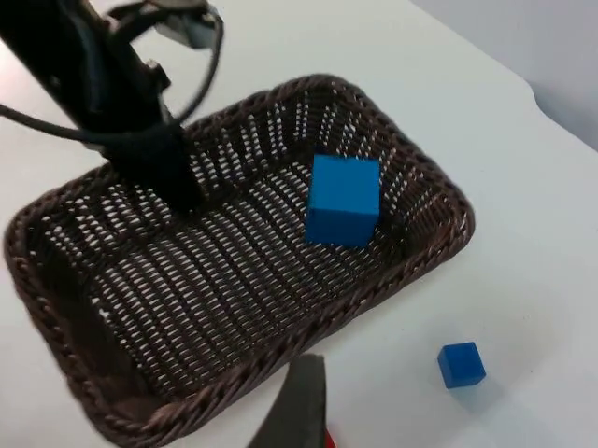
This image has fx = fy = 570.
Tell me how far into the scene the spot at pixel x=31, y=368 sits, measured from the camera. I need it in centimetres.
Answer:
Close to 49.4 cm.
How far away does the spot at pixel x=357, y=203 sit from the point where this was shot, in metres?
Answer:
I'd say 0.470 m.
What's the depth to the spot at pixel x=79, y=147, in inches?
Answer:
About 24.9 in.
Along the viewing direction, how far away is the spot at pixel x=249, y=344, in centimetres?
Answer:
About 49.2 cm from the camera.
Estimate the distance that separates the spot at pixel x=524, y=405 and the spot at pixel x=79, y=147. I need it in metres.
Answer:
The distance is about 0.516 m.
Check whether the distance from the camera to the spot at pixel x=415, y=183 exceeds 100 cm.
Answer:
no
